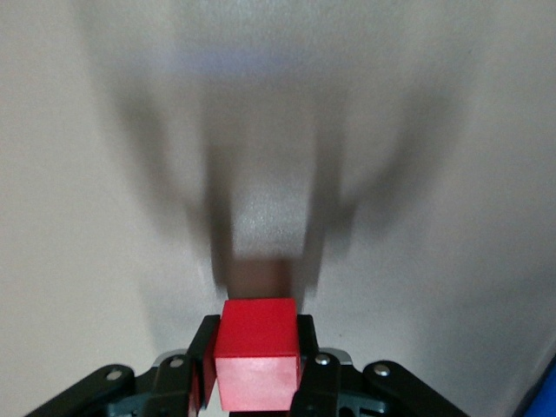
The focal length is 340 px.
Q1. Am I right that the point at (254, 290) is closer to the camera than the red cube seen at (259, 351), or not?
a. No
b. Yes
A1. a

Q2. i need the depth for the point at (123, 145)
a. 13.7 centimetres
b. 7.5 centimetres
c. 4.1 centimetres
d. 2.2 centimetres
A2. a

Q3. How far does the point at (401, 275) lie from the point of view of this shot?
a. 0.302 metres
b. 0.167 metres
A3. b

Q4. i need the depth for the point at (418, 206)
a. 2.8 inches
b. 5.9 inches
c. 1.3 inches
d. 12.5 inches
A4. b

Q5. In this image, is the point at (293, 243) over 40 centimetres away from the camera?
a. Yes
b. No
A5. b

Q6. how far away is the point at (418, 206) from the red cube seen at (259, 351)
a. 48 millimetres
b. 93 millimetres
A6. b

